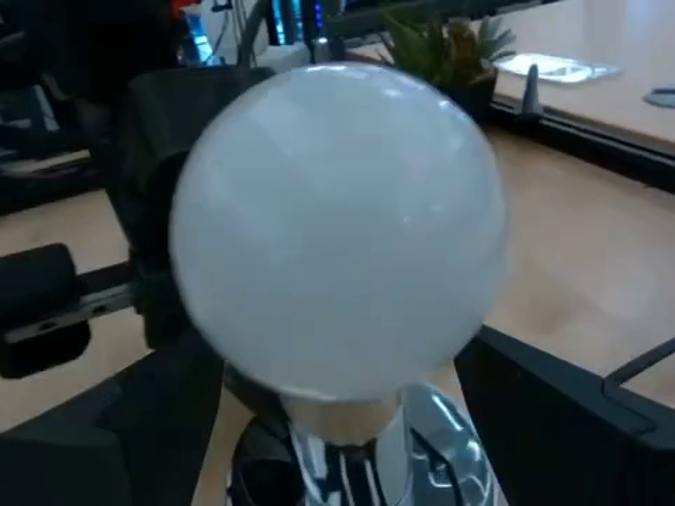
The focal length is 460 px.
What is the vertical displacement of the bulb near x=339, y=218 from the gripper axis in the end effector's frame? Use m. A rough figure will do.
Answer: Should be 0.04 meters up.
